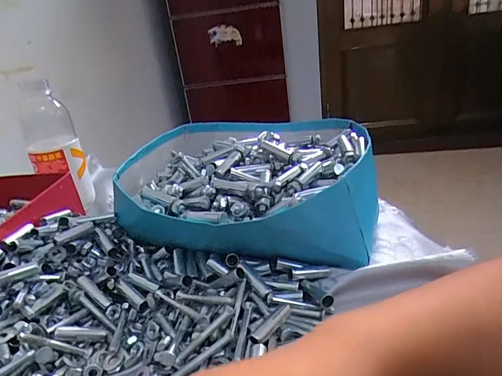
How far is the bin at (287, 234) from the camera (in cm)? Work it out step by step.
Opposite edges: (114, 192), (377, 192)
Actual size ~ 31.7 cm
Apparent size = 377 - 114 = 263 px
Focal length ~ 390 px
Depth = focal length * actual size / apparent size = 390 * 31.7 / 263 = 47.0 cm
